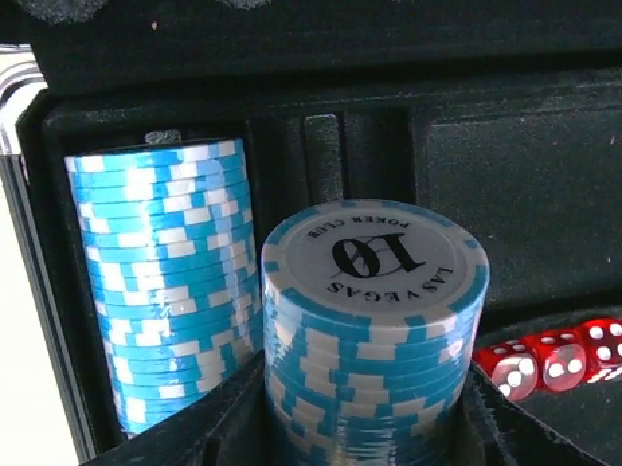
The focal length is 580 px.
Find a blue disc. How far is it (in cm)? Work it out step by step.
Position in the image: (178, 188)
Endpoints: (73, 197), (244, 179)
Size in the image = √((244 − 73)² + (197 − 179)²) = 172 px
True size ≈ 3.7 cm
Distance = focal length × true size / size in the image = 580 × 3.7 / 172 = 12.5 cm
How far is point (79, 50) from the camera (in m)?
0.117
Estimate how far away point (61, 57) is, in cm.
11.7
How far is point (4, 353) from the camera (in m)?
0.166
